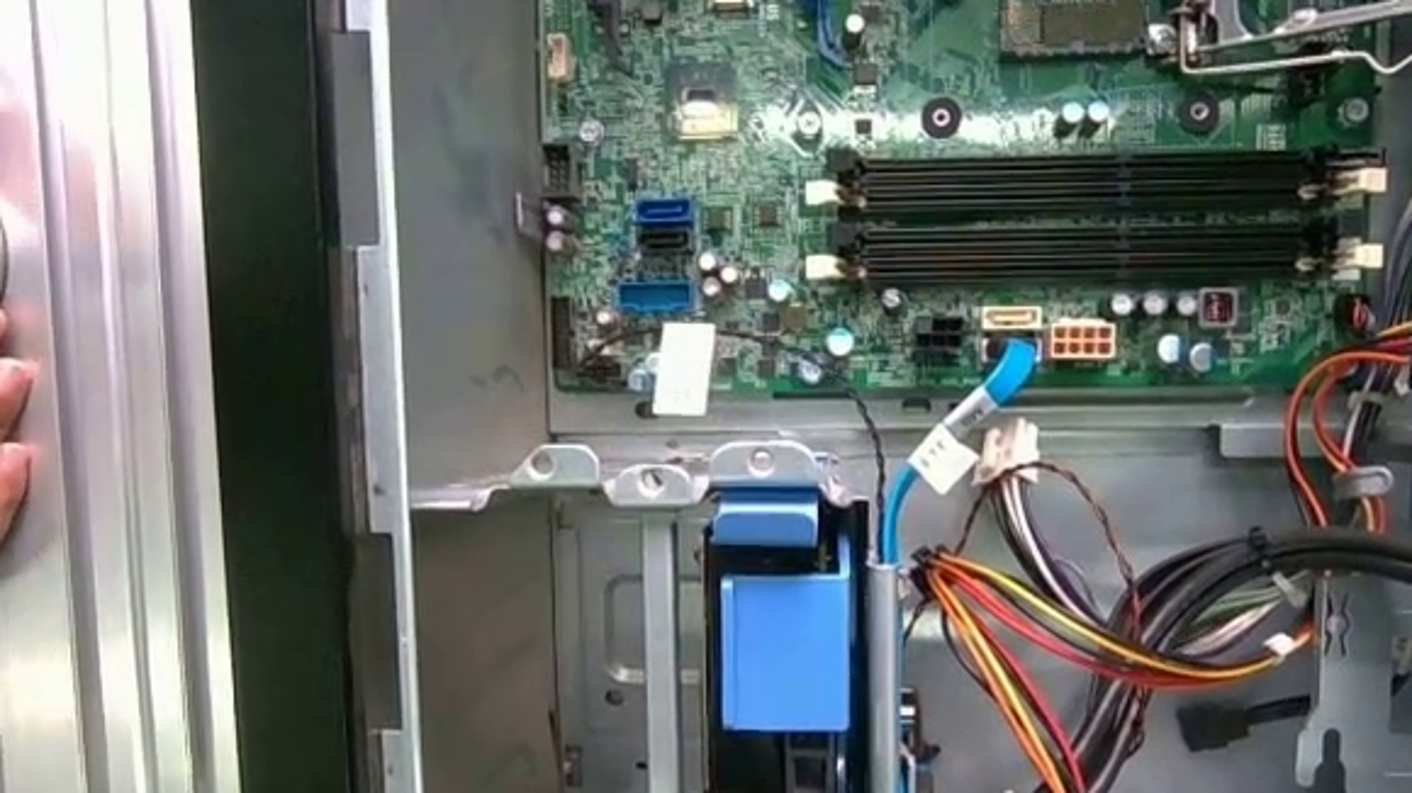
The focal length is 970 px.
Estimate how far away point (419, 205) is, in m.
0.215
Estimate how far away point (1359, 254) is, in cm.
26.1
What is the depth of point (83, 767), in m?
0.339
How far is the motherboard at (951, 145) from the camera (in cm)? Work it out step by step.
Actual span ≈ 24.0 cm
Edge pixels: (546, 145), (1369, 145)
Span in pixels = 1369 - 546 = 823 px
Depth = focal length * actual span / span in pixels = 970 * 24.0 / 823 = 28.3 cm
